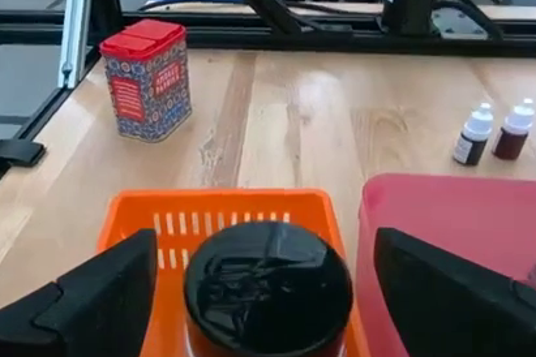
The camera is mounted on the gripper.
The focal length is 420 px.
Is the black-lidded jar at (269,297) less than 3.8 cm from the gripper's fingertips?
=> yes
